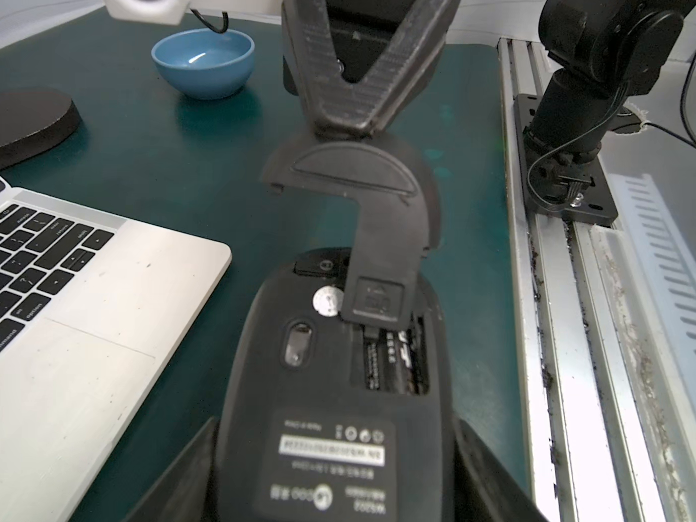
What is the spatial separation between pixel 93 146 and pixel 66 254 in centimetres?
14.9

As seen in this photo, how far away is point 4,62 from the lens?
17.06 inches

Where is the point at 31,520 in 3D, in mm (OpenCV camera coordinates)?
(-137, 105, 146)

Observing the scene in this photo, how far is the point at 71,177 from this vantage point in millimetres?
292

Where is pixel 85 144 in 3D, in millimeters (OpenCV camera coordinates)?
(-262, -109, 325)

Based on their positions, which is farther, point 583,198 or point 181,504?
point 583,198

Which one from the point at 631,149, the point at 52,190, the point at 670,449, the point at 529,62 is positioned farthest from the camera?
the point at 529,62

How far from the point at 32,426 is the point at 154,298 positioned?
0.080m

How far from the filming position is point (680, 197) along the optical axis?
0.316 m

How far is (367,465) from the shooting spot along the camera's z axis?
0.075 meters

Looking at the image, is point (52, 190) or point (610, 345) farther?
point (52, 190)

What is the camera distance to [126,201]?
0.911 ft

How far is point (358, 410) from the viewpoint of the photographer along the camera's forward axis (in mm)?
80

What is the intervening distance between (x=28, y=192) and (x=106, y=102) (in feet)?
0.543

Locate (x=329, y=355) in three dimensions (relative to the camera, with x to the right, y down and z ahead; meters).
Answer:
(-0.005, 0.022, 0.086)

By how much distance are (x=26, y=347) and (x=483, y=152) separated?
0.392m

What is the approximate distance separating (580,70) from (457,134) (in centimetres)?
11.5

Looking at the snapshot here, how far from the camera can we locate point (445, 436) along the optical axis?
3.16 inches

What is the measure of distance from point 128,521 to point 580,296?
277mm

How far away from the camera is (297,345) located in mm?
87

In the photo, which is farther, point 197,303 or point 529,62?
point 529,62

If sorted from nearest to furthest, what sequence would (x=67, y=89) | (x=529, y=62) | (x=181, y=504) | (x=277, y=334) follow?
(x=181, y=504) → (x=277, y=334) → (x=67, y=89) → (x=529, y=62)

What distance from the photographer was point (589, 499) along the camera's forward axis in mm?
170
